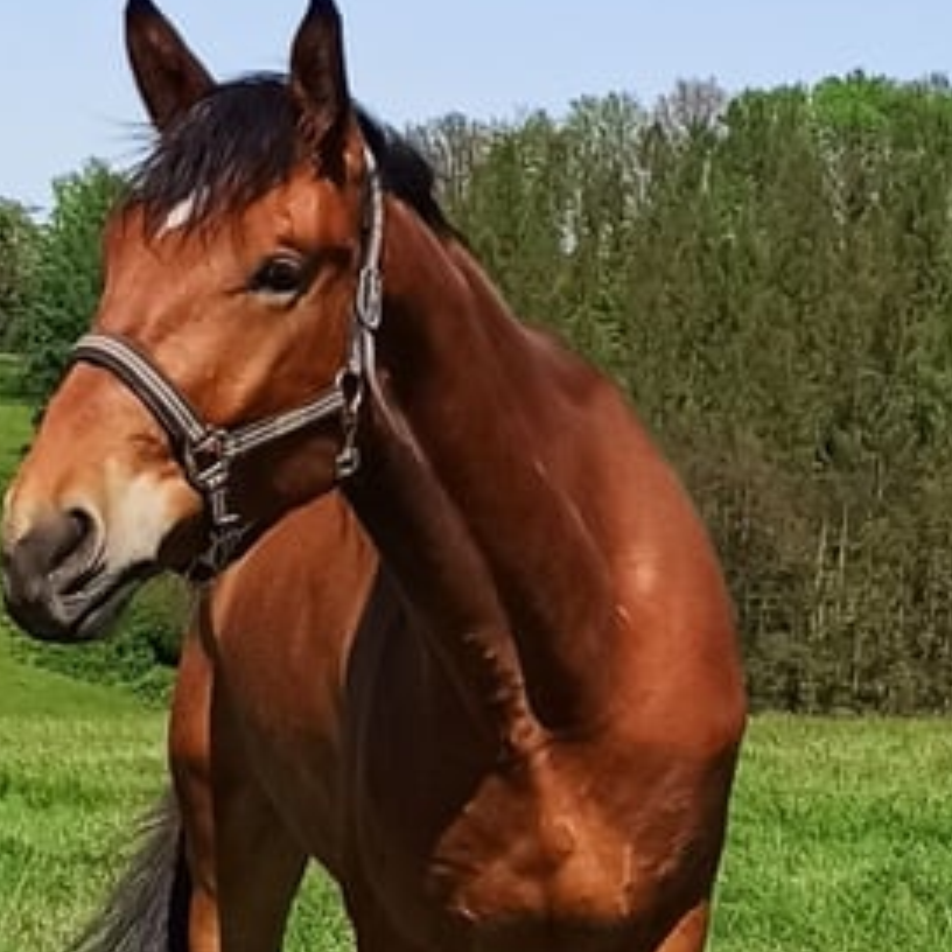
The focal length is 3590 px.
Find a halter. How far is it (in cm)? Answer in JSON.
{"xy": [246, 439], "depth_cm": 378.3}
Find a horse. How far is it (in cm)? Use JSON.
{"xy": [372, 743], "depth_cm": 452.8}
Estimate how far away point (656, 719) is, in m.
4.360
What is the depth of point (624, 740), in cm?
434.8
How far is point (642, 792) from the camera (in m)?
4.374
